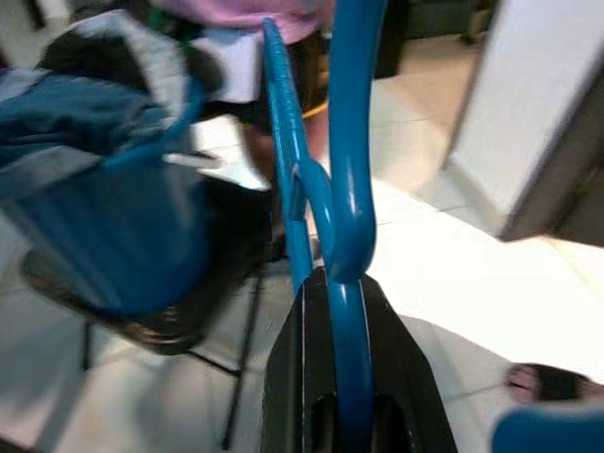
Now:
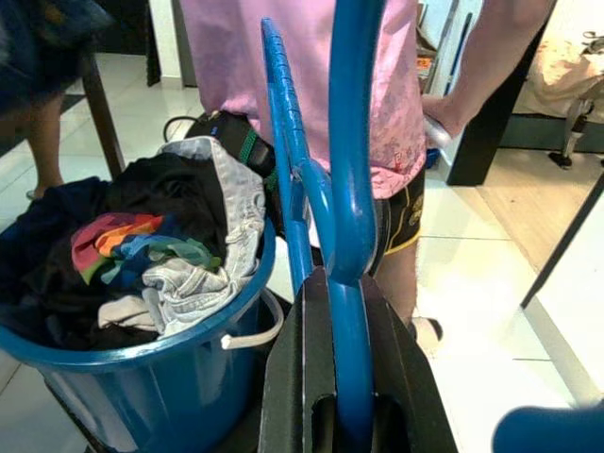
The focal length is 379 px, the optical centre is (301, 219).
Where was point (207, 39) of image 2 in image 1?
out of view
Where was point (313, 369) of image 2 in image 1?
on the gripper
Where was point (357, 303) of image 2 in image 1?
on the gripper
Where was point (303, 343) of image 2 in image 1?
on the gripper
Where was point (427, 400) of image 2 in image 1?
on the gripper
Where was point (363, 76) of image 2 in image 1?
on the gripper
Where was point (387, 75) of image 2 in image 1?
out of view
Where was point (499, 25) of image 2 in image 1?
out of view
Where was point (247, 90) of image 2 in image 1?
out of view
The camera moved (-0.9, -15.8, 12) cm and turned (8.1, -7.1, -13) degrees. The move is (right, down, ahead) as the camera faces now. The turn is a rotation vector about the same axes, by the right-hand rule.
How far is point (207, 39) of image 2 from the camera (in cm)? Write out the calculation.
Match in image 1: out of view, so can't triangulate
Depth ≈ 47.8 cm
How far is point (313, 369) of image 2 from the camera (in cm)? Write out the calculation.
Match in image 1: it moves with the camera, so can't triangulate
Depth ≈ 6.7 cm
